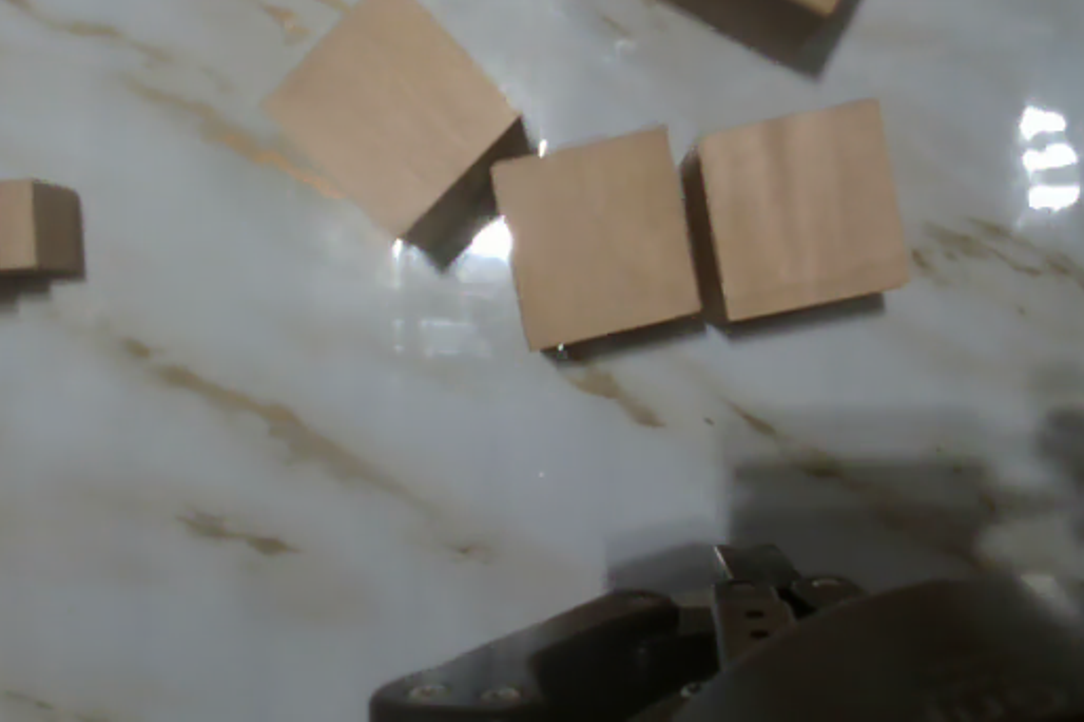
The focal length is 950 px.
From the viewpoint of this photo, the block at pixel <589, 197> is 30.4 cm away.
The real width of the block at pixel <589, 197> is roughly 5.7 cm.
